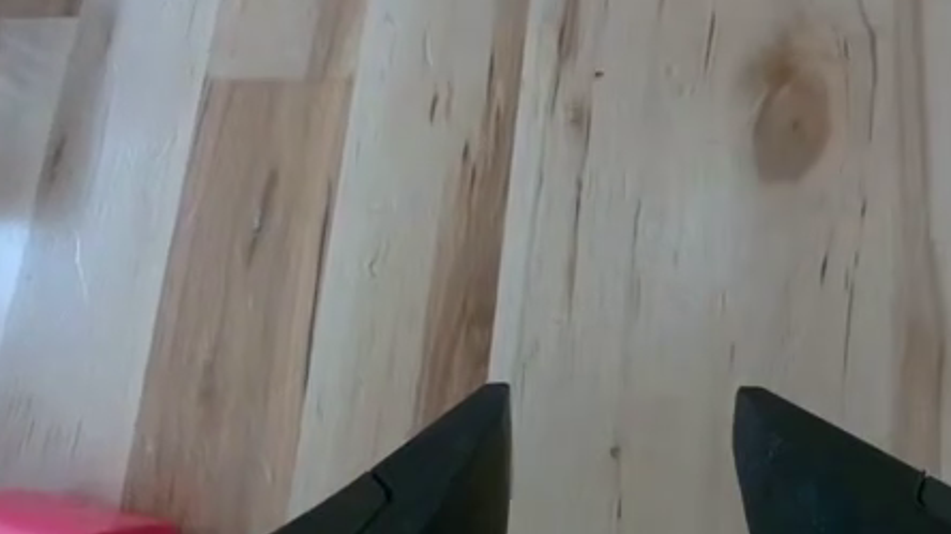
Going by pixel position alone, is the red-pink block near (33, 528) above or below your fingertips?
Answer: below
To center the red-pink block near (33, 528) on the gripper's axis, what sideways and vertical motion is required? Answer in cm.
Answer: left by 11.6, down by 3.4
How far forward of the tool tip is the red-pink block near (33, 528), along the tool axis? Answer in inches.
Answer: 0.7
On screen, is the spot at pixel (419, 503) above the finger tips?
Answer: no
